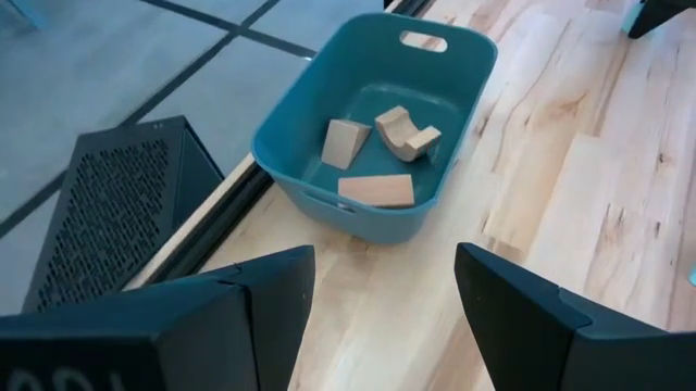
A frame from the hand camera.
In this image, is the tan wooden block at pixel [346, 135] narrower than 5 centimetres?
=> yes
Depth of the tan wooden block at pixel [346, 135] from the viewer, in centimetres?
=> 33.0 centimetres
